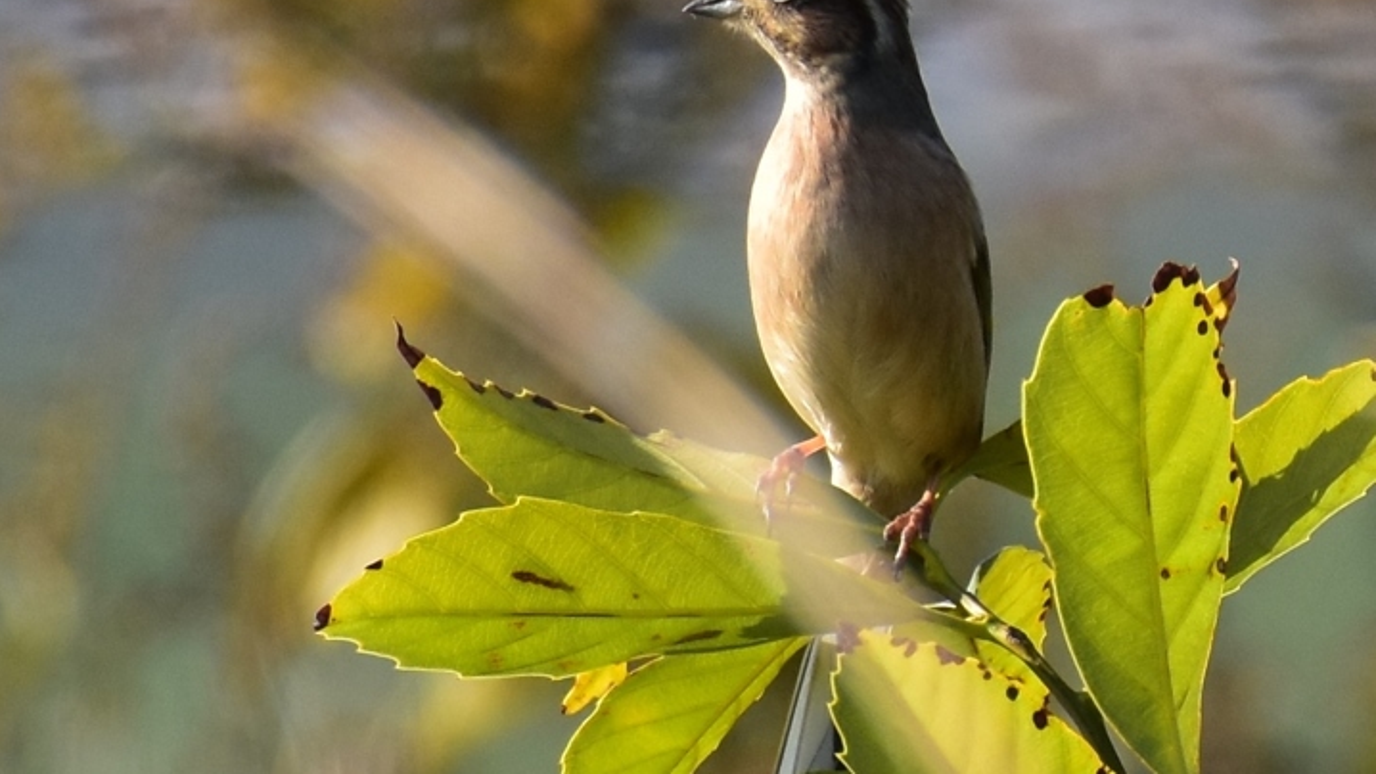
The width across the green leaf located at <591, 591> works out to 2.5 centimetres.
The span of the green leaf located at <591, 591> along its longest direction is 9.2 centimetres.
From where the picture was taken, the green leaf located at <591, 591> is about 56.6 centimetres away.
